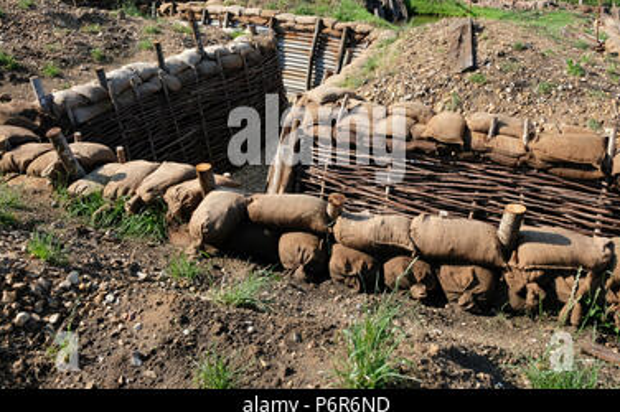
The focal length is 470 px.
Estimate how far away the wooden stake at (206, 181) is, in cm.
355.9
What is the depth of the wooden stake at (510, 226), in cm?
301.6
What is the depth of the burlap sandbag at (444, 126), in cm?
368.0
